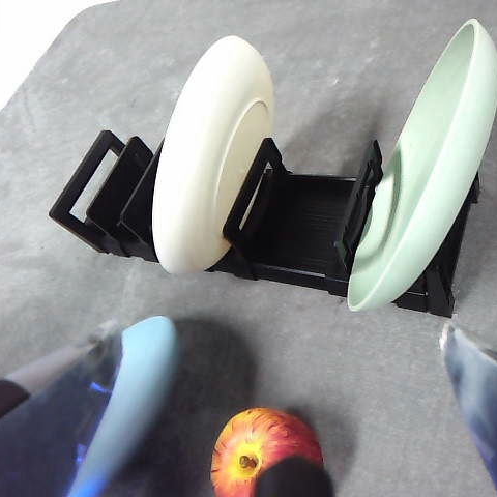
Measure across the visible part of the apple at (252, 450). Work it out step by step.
Real size: about 6.9 cm
Endpoints: (211, 469), (308, 427)
Apparent size = sqrt((308 - 211)^2 + (469 - 427)^2) = 106 px
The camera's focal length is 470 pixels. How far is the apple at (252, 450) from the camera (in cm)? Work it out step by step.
Distance = focal length * real size / apparent size = 470 * 6.9 / 106 = 30.6 cm
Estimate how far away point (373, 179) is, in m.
0.393
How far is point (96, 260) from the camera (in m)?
0.540
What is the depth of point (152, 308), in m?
0.472
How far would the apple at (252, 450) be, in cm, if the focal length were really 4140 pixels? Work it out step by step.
Distance = focal length * real size / apparent size = 4140 * 6.9 / 106 = 269.5 cm
